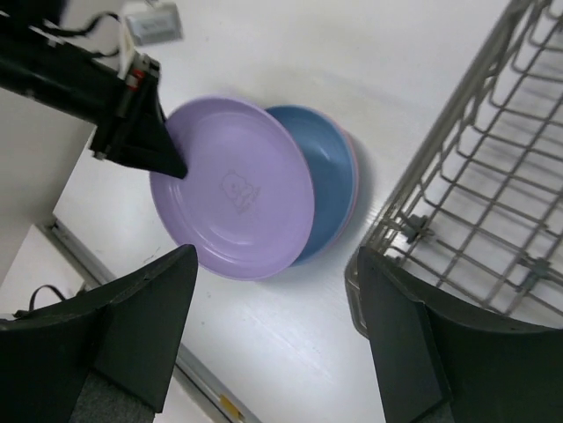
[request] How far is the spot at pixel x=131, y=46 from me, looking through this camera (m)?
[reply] Maybe 0.294 m.
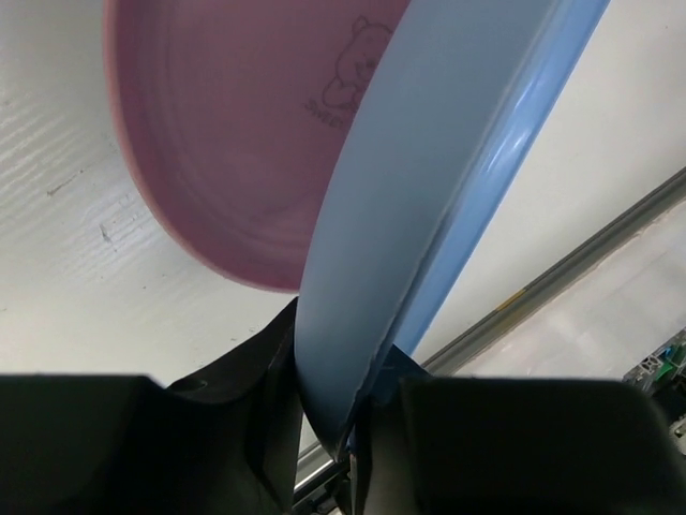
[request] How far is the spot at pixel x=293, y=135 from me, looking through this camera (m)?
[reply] Maybe 0.172 m.
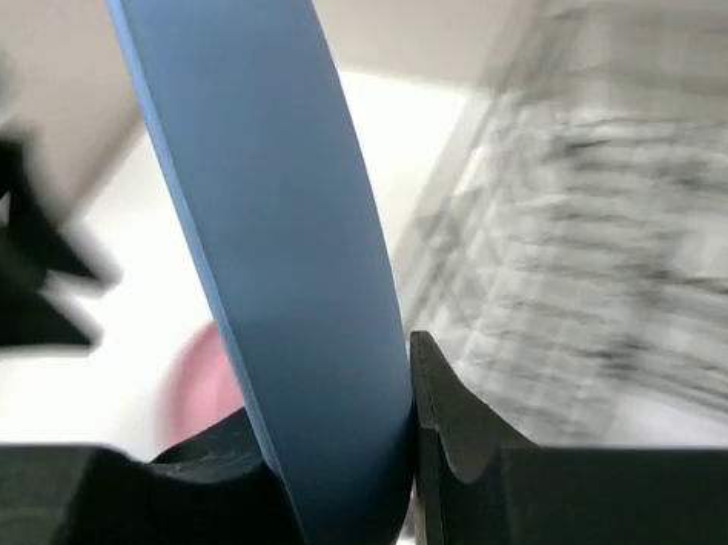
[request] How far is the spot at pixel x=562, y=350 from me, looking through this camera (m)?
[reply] Maybe 0.503 m.
